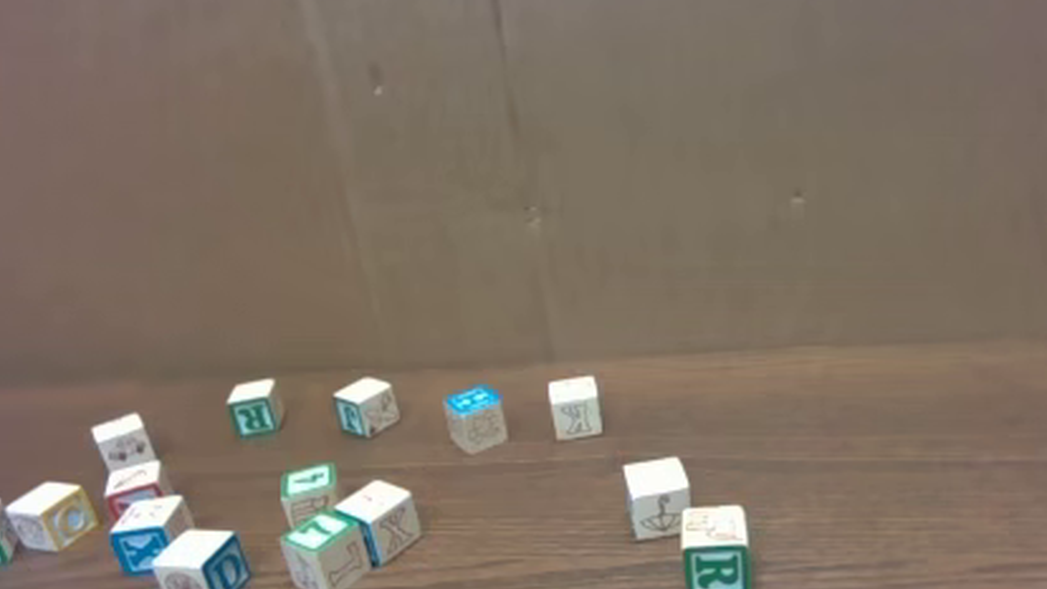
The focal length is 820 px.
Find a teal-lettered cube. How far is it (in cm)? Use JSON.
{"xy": [714, 527], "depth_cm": 37.8}
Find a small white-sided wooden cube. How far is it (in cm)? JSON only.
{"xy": [658, 481], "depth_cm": 41.9}
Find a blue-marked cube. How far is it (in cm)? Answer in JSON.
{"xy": [158, 519], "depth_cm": 45.3}
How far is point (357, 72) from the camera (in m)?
0.595
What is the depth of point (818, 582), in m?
0.380
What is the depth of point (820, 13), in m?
0.528
